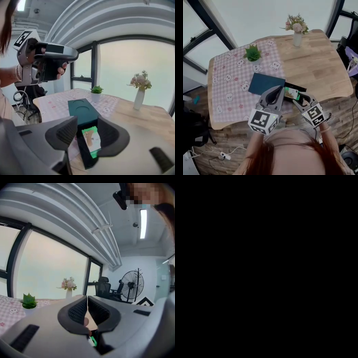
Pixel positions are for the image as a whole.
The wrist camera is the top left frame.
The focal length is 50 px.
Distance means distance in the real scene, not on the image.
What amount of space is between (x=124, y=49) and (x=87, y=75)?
1024 millimetres

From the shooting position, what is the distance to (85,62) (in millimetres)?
1404

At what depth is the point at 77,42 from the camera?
1098mm

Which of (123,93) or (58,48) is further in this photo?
(123,93)

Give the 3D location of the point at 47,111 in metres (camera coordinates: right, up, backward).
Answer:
(-0.311, -0.187, -0.352)

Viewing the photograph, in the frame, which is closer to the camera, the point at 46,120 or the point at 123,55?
the point at 46,120

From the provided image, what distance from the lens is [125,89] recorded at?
3.017 feet

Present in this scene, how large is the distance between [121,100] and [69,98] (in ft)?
2.020

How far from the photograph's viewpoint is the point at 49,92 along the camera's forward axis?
1937 millimetres

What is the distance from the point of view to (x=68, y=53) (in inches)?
4.39

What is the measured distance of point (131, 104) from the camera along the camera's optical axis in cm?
48.0

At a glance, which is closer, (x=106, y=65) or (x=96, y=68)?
(x=106, y=65)

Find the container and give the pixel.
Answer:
(83, 154)

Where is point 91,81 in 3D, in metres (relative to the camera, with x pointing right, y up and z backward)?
(0.095, 0.147, -1.295)

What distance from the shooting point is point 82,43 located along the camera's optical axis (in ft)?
3.857

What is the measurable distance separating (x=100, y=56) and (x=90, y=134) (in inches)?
52.01

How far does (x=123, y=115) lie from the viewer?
0.335 metres

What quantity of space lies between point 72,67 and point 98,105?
1.625 meters

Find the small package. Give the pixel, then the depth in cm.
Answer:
(91,139), 16.9 cm
